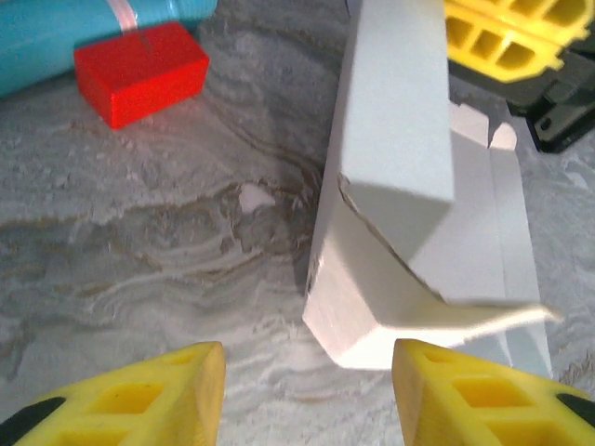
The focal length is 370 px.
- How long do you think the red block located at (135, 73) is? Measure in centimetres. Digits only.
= 6.6
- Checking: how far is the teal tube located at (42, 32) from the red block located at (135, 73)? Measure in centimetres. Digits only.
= 4.1
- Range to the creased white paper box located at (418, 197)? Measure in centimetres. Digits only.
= 8.5
